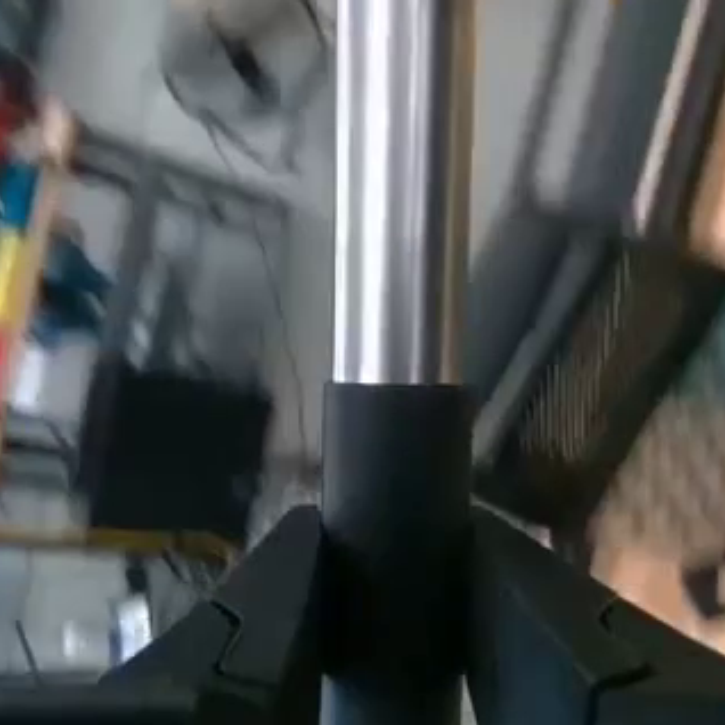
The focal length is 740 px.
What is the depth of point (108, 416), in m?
2.205
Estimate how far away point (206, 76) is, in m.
2.139
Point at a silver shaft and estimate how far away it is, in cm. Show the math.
Position in the image: (404, 37)
Endpoints: (337, 191), (467, 192)
Apparent size = √((467 - 337)² + (192 - 191)²) = 130 px
Real size ≈ 1.6 cm
Distance from the camera = focal length · real size / apparent size = 740 · 1.6 / 130 = 9.1 cm
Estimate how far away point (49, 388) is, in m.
2.522
